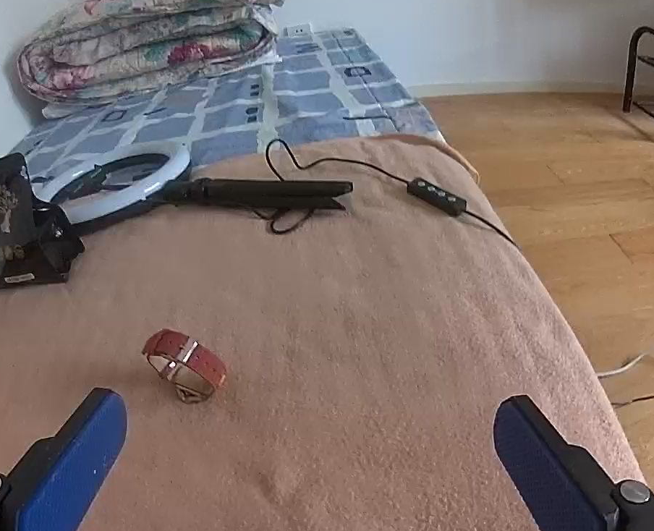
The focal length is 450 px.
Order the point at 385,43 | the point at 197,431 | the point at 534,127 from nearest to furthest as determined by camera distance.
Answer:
the point at 197,431, the point at 534,127, the point at 385,43

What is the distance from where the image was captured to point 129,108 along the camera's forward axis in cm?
96.9

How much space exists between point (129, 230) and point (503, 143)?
3.838 feet

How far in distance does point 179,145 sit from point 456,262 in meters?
0.454

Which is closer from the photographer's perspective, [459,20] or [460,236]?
[460,236]

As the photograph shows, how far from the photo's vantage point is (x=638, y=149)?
120.6 cm

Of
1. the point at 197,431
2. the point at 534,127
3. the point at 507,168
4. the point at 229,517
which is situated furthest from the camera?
the point at 534,127

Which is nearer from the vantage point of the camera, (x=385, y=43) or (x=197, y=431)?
(x=197, y=431)

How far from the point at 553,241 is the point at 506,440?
936 millimetres

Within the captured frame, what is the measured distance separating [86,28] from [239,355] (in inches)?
41.43

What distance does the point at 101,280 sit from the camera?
1.397 ft

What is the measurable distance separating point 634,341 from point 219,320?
0.725 m

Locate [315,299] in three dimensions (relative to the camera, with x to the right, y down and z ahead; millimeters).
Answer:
(-10, 29, 372)

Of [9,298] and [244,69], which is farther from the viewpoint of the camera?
[244,69]

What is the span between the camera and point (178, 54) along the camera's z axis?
3.352 ft

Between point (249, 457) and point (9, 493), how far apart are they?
0.716 feet

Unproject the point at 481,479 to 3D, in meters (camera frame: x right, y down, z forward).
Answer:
(0.094, 0.128, 0.234)

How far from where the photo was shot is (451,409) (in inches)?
10.82

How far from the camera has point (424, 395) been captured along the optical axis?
287 millimetres

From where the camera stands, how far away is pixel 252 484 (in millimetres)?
249

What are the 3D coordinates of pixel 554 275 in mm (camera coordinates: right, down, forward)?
(466, 21, 829)

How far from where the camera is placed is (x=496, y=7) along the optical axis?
1.418 m

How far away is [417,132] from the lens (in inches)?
24.78
